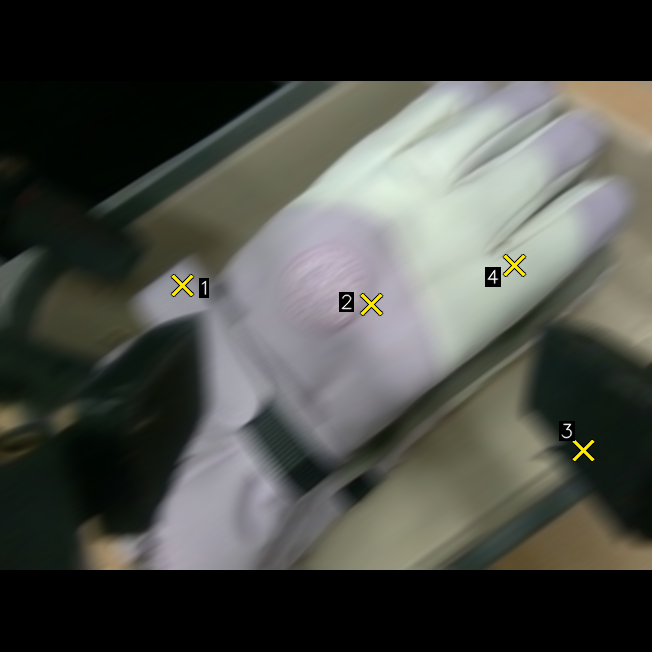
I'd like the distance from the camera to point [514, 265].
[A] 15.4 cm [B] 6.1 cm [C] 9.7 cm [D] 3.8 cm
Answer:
A
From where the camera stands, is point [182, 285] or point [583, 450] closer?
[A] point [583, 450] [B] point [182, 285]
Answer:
A
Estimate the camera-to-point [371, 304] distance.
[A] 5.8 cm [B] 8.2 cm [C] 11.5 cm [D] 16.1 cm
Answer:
D
